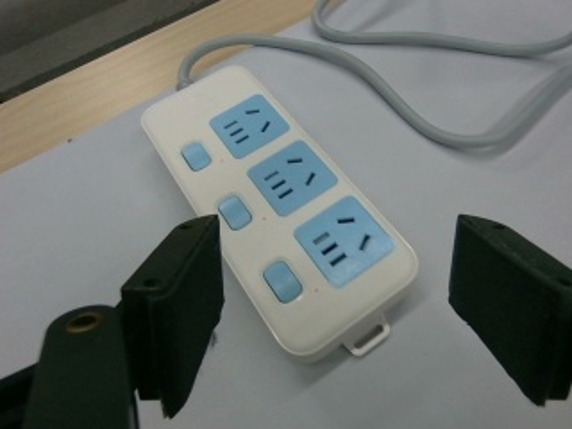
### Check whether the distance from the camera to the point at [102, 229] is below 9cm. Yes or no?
no

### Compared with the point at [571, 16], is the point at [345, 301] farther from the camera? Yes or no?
no

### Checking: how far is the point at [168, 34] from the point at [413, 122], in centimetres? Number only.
23.3

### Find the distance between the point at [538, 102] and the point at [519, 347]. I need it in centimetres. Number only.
21.4

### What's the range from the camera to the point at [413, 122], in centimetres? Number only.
23.4

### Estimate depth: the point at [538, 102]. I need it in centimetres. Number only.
23.2

